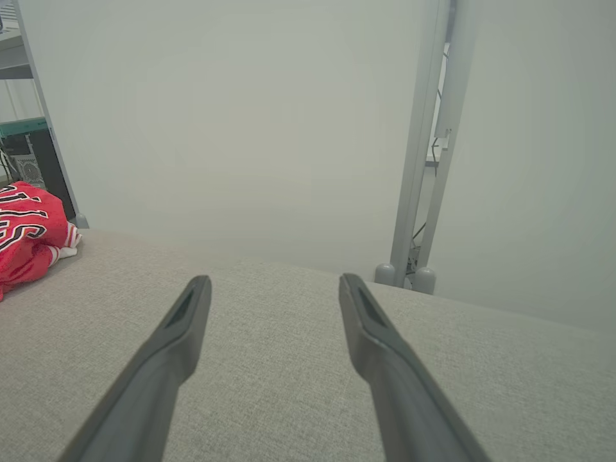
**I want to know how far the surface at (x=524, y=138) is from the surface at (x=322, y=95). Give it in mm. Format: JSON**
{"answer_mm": 329}

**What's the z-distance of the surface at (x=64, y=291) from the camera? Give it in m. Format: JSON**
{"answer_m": 0.312}

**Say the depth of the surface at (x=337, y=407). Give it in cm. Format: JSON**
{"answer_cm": 20.0}

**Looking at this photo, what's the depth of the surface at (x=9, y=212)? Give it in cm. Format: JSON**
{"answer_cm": 32.3}

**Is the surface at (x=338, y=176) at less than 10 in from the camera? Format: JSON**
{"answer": false}

